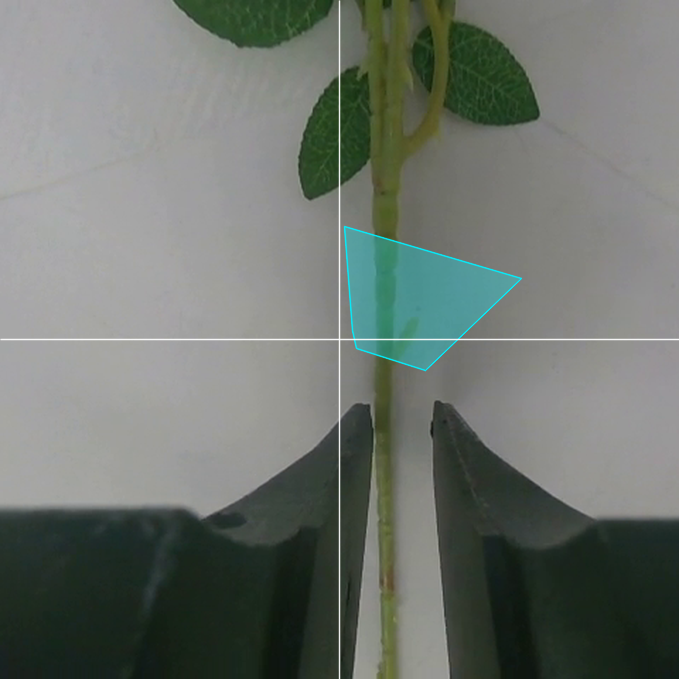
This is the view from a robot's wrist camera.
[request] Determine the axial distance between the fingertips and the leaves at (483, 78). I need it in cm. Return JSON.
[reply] {"answer_cm": 4.7}
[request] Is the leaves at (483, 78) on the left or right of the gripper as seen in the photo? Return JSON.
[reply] {"answer": "right"}
